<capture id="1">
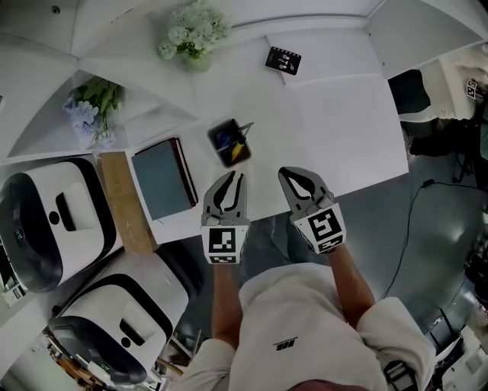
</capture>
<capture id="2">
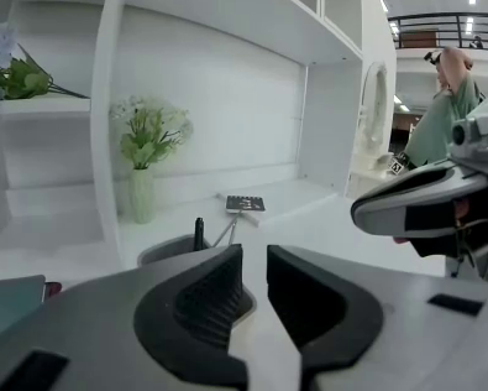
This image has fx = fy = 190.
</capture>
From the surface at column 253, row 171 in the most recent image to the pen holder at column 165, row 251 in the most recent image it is 469 millimeters.
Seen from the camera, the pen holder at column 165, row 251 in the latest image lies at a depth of 230 millimeters.
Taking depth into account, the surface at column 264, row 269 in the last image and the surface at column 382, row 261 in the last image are 246 millimeters apart.
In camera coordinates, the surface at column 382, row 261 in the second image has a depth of 335 millimeters.
